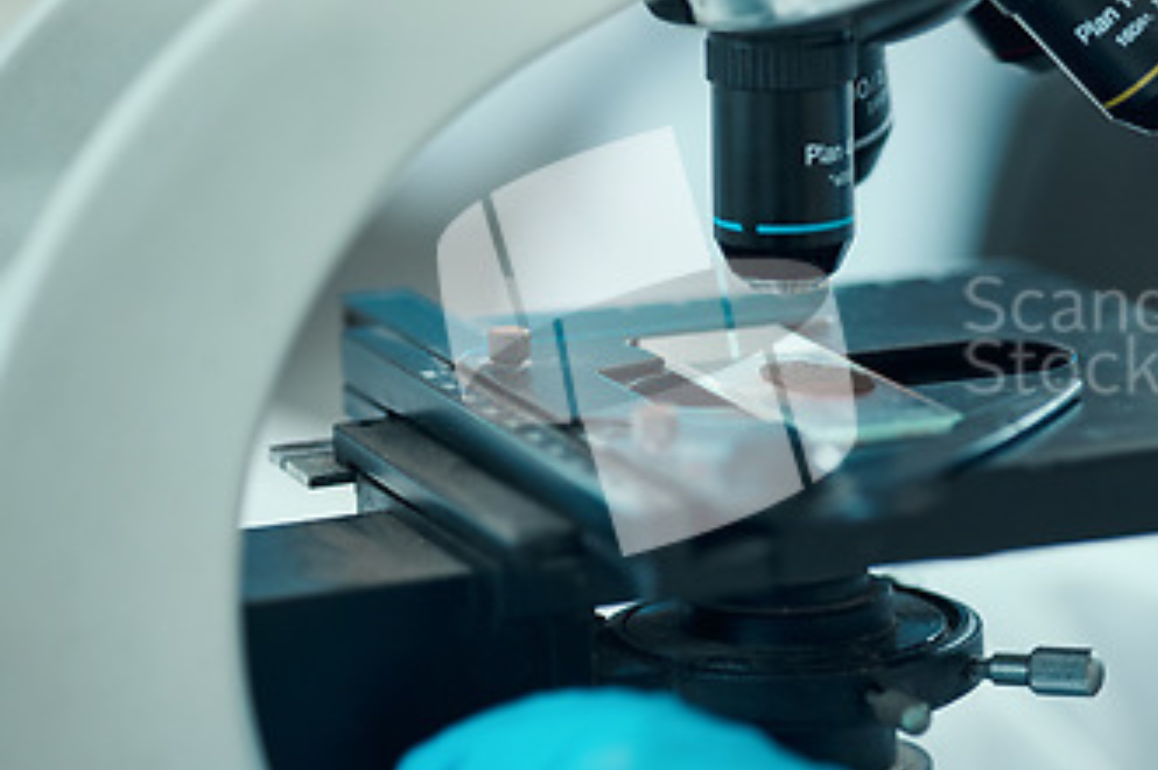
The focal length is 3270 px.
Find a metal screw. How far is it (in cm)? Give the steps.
Pixel: (1047, 670)
Edge pixels: (974, 666), (1103, 673)
Apparent size = √((1103 - 974)² + (673 - 666)²) = 129 px
Physical size ≈ 1.9 cm
Distance from the camera = focal length · physical size / apparent size = 3270 · 1.9 / 129 = 48.2 cm
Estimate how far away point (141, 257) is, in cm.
41.4
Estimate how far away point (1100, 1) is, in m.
0.459
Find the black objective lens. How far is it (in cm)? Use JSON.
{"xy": [1114, 19], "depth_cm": 45.9}
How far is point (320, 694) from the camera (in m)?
0.451
